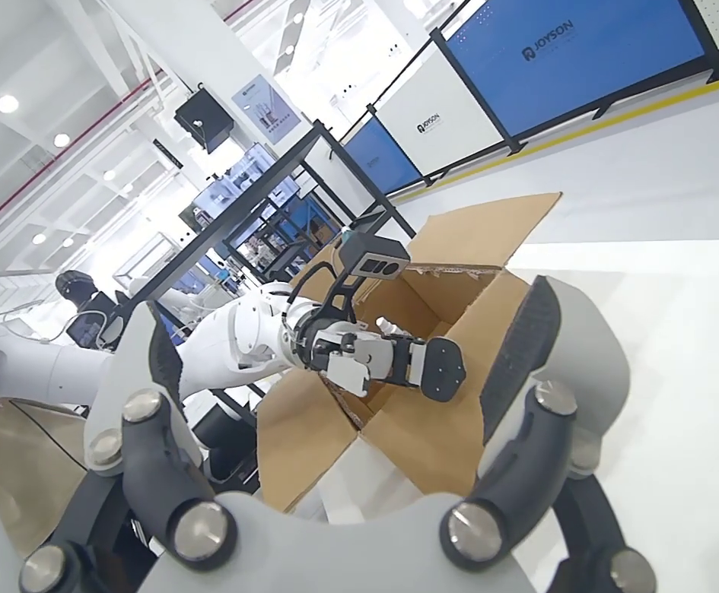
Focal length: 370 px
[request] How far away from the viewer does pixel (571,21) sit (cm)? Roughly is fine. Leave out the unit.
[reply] 204
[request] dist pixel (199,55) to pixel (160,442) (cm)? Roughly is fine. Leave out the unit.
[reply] 448
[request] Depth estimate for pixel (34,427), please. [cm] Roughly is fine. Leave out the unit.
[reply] 84
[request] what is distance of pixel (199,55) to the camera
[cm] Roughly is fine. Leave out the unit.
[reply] 347
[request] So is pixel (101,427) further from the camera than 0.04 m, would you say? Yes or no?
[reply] Yes
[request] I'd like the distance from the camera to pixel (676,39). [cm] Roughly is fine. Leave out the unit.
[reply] 172
